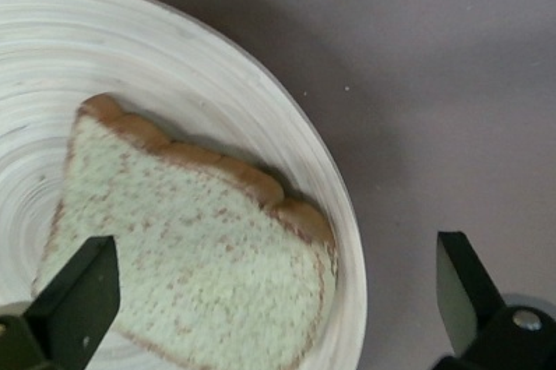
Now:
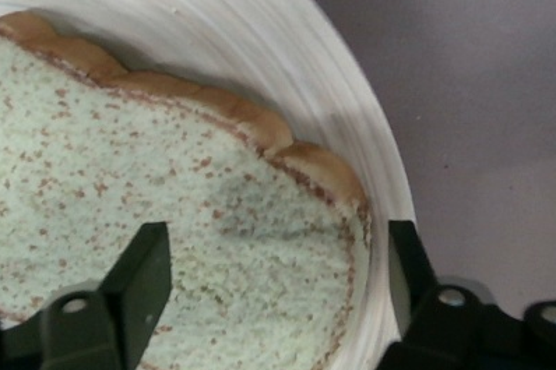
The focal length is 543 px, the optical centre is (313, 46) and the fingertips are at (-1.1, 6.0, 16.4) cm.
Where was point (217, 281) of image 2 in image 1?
[226, 296]
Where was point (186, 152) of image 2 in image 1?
[209, 204]
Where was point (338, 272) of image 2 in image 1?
[313, 292]
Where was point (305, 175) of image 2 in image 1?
[291, 224]
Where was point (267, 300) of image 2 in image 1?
[262, 311]
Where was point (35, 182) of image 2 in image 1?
[99, 218]
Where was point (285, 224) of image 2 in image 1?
[277, 257]
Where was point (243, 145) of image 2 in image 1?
[250, 202]
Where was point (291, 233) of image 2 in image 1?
[281, 264]
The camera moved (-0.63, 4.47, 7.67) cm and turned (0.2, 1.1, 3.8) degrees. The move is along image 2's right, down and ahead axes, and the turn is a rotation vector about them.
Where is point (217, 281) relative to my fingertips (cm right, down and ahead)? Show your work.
In image 1: (226, 296)
Lens distortion: small
With the camera's turn undone = (226, 296) rotated by (-0.2, -1.1, -3.8) degrees = (232, 305)
Shift in y = 305 − 281 = 24 px
Pixels from centre = 305 − 46 = 259 px
Depth = (focal length × move down − pixels from centre × move ahead) ÷ shift = (543 × 4.47 − 259 × 7.67) ÷ 24 = (2427.21 − 1986.53) ÷ 24 = 440.68 ÷ 24 = 18.4 cm
Right of the camera = (x − centre x) × depth ÷ focal length = (217 − 313) × 18.4 ÷ 543 = -3.3 cm
Down from the camera = (y − centre y) × depth ÷ focal length = (281 − 46) × 18.4 ÷ 543 = 8.0 cm
From the fingertips = (right, down, depth) − fingertips = (-3.3, 8.0, 18.4) − (-1.1, 6.0, 16.4) = (-2.2, 2.0, 2.0) cm
Between the fingers? no
